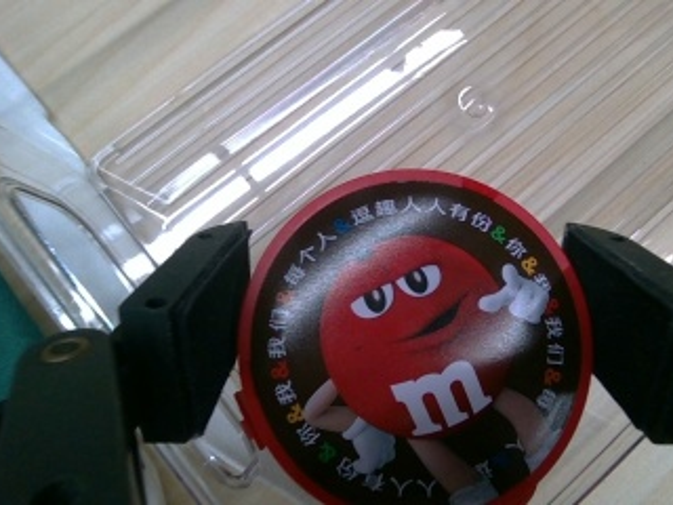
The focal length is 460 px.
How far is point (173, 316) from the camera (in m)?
0.066
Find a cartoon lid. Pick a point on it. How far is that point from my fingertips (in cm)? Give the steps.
Where the fingertips would meet: pixel (413, 260), depth ≈ 11.2 cm
Cartoon lid: pixel (417, 354), depth ≈ 7.1 cm
Forward = object depth − fingertip depth = 7.1 − 11.2 = -4.1 cm
Right of the fingertips ≈ -0.3 cm
Down from the fingertips ≈ 1.4 cm
Distance = √(forward² + right² + down²) = √((-4.1)² + (-0.3)² + 1.4²) = 4.3 cm
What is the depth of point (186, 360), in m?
0.068
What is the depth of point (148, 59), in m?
0.175
